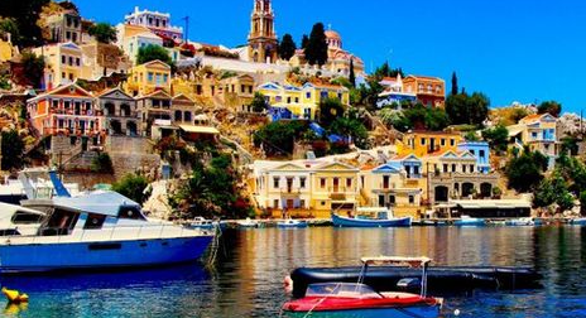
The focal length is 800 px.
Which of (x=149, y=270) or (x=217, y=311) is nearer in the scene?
(x=217, y=311)

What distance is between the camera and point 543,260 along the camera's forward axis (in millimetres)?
49676

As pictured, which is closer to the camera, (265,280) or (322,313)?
(322,313)

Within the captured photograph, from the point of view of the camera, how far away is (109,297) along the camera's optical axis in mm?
34038

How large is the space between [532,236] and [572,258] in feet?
79.2

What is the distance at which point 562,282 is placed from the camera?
1514 inches

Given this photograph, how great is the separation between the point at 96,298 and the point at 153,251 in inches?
458

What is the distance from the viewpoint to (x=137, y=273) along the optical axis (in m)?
43.7

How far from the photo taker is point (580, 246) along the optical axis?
61.7 meters

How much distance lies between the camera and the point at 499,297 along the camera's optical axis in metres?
33.5

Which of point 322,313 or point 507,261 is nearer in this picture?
point 322,313

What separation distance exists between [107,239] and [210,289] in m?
9.81

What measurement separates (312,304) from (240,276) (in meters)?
19.0

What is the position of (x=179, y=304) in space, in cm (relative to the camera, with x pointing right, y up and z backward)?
(-443, -574, -3144)

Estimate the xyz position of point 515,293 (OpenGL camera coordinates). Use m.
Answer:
(9.91, -5.97, -34.67)

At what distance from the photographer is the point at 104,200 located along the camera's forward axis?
147 ft

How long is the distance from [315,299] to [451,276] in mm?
15527

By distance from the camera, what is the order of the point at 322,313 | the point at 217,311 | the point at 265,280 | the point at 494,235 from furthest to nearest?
the point at 494,235, the point at 265,280, the point at 217,311, the point at 322,313

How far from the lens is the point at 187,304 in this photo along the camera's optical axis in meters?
31.4

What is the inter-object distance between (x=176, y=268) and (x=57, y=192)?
26.1 ft

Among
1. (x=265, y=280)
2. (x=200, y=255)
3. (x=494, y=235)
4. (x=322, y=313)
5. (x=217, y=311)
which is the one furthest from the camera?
(x=494, y=235)

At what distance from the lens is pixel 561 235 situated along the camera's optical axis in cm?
7700

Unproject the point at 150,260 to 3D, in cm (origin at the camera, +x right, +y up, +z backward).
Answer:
(-799, -575, -4535)
